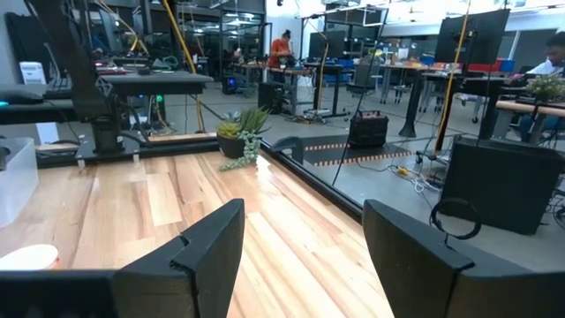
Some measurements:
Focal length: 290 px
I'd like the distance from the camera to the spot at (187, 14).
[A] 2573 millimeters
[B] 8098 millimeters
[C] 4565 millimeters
[C] 4565 millimeters

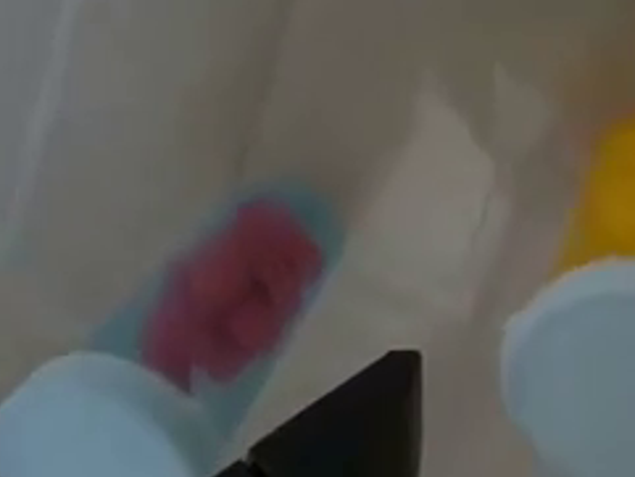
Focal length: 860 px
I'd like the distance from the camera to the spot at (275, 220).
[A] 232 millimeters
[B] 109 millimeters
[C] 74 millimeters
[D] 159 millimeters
[D] 159 millimeters

